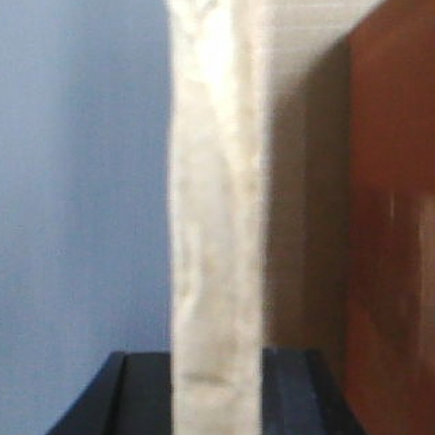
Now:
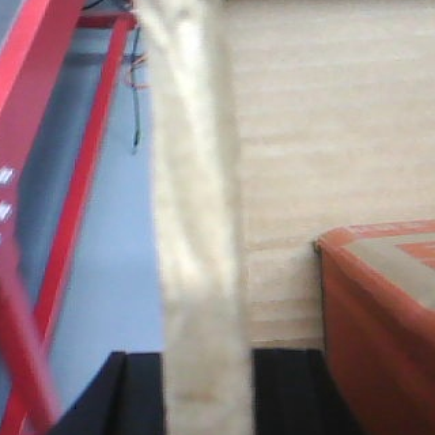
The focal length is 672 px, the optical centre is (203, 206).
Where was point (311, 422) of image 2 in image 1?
on the gripper
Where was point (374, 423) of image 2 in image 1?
[391, 132]
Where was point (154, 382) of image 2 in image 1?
on the gripper
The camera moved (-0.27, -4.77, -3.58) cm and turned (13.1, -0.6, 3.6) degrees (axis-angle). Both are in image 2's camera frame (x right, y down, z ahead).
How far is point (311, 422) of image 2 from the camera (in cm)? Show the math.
Match in image 1: it moves with the camera, so can't triangulate
Depth ≈ 8.6 cm
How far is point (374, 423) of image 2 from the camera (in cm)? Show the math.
Match in image 1: (391, 132)
Lens distortion: small
With the camera's turn undone = (391, 132) rotated by (-13.1, 0.6, -3.6) degrees = (398, 274)
Shift in y = 274 − 423 = -149 px
Pixels from centre = 274 − 206 = 68 px
Depth = (focal length × move down − pixels from centre × move ahead) / shift = (672 × (-4.77) − 68 × (-3.58)) / (-149) = (-3205.44 − (-243.44)) / (-149) = -2962 / (-149) = 19.9 cm
